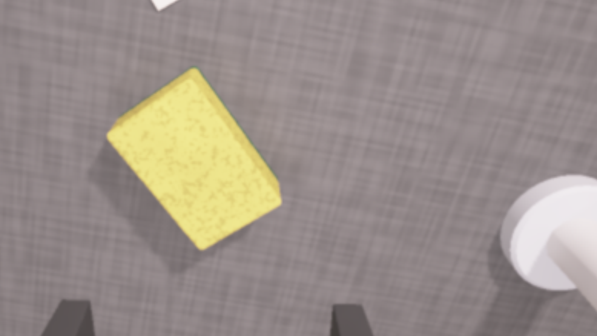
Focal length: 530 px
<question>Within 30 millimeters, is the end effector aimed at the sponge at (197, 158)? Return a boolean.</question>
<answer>False</answer>
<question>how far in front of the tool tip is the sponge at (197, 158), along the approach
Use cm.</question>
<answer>About 19.7 centimeters.</answer>
